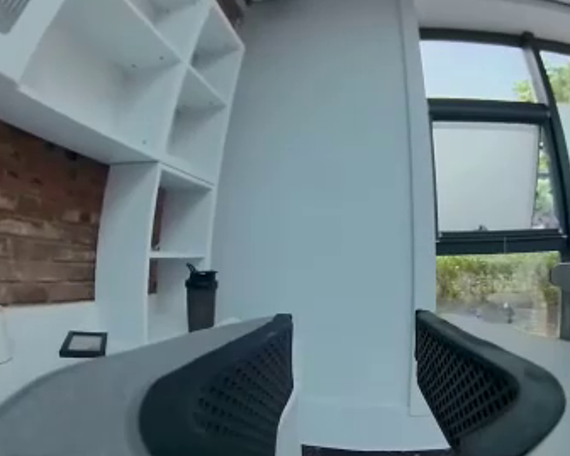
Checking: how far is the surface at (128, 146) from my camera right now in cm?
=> 60
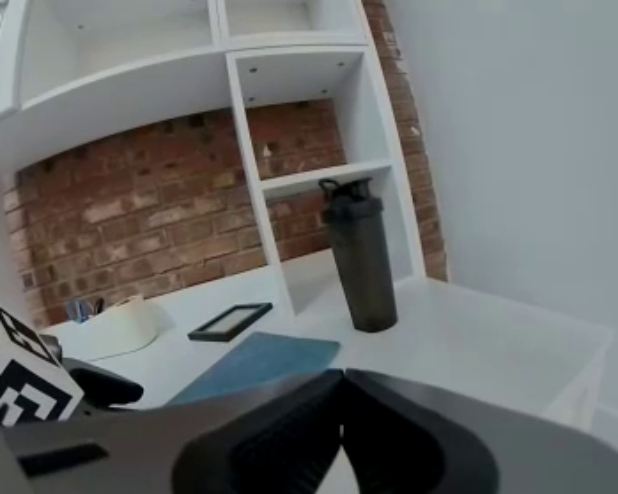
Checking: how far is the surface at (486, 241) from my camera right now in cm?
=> 69
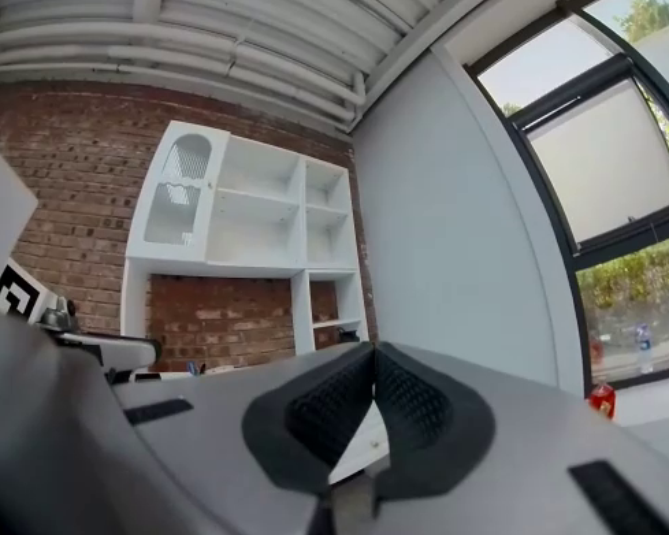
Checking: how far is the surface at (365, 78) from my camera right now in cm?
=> 137
